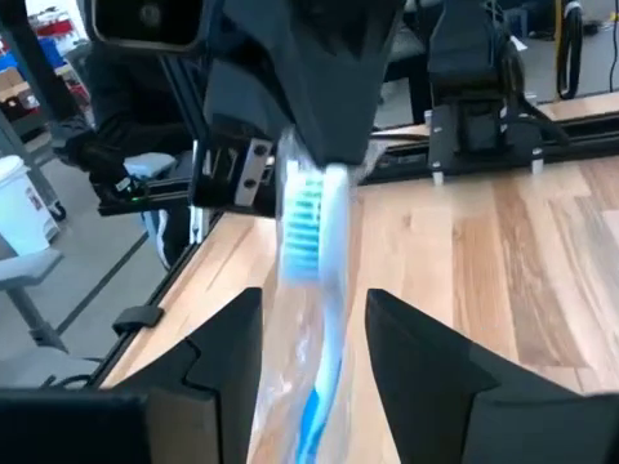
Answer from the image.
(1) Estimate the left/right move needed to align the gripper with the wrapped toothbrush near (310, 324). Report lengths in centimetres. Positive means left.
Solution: +0.1
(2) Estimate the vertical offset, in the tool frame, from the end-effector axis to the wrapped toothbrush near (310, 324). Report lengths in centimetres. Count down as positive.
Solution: +0.6
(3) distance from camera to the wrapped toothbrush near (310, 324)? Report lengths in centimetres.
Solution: 11.1
